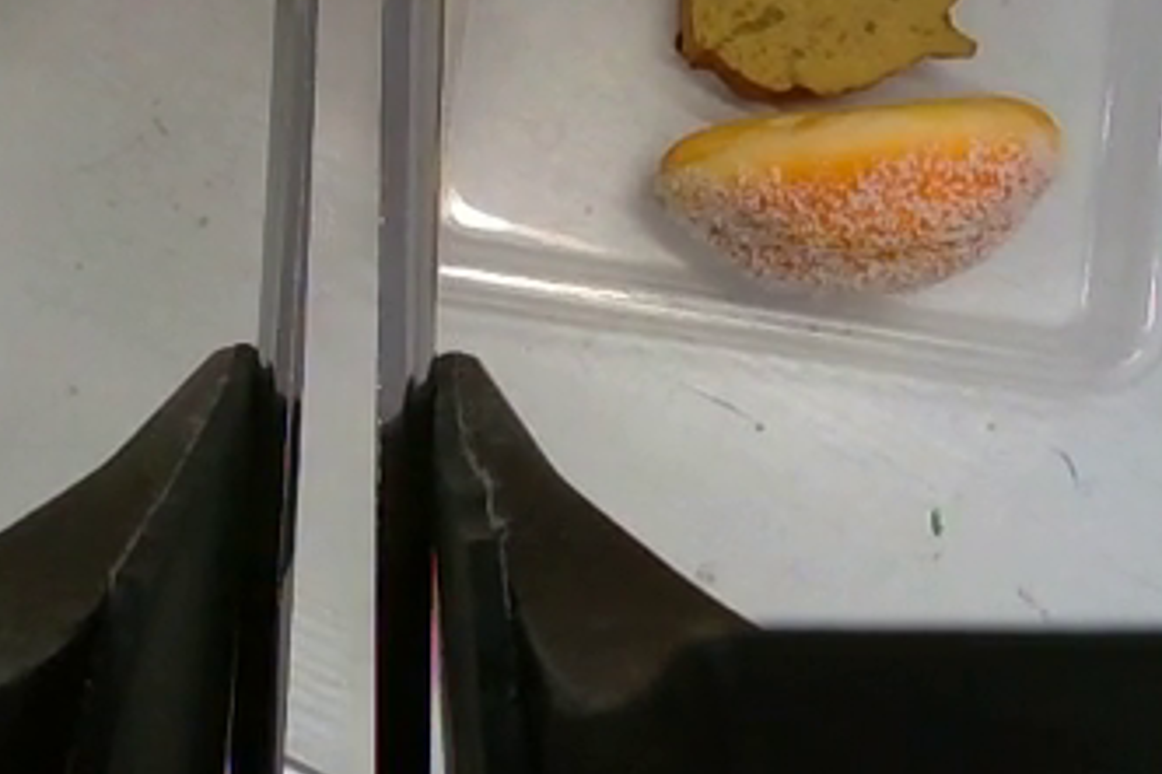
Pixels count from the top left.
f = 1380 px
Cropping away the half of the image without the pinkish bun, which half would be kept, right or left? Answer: right
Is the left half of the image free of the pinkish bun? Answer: yes
